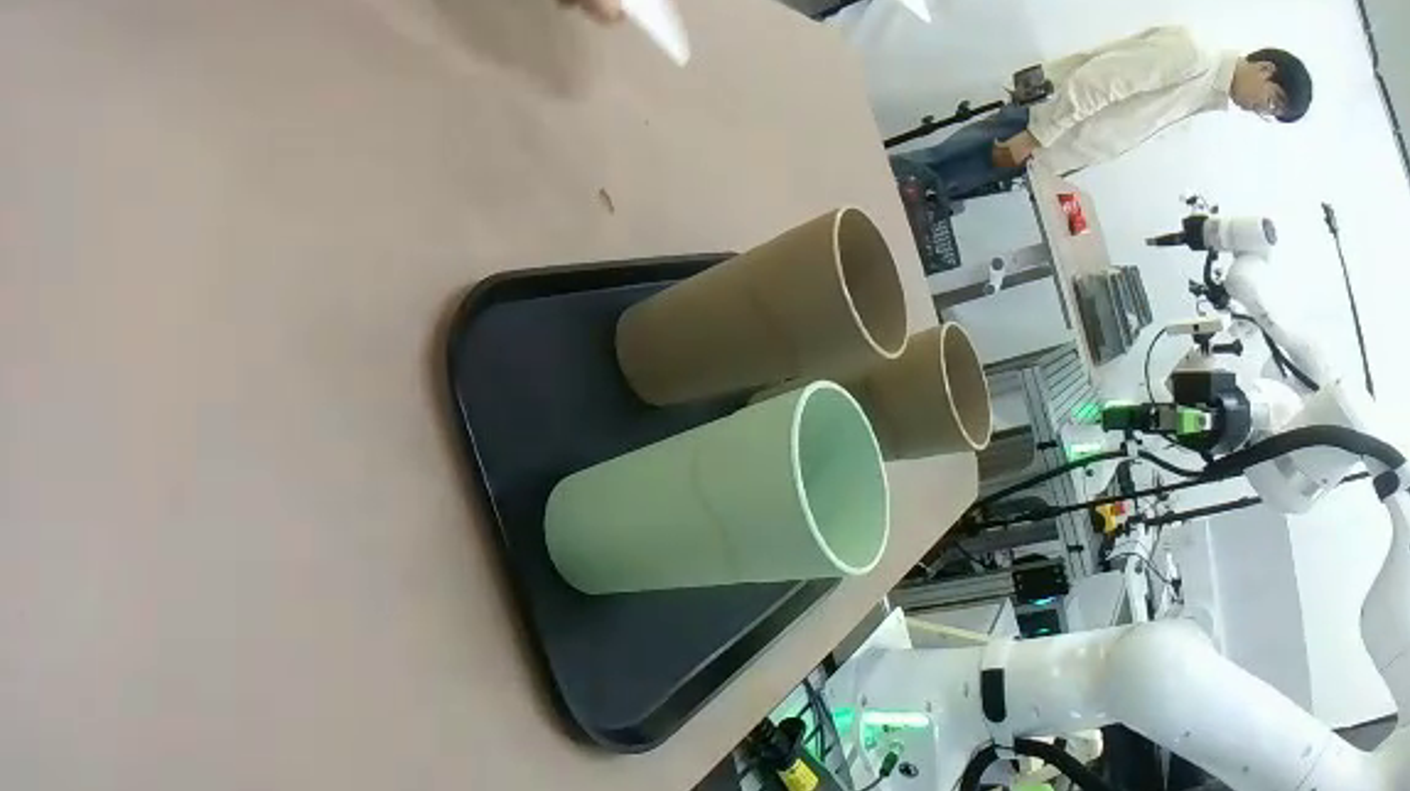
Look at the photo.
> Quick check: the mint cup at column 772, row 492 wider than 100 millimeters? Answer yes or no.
No
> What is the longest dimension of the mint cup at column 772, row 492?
168 millimeters
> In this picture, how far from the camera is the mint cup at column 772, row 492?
359 millimeters
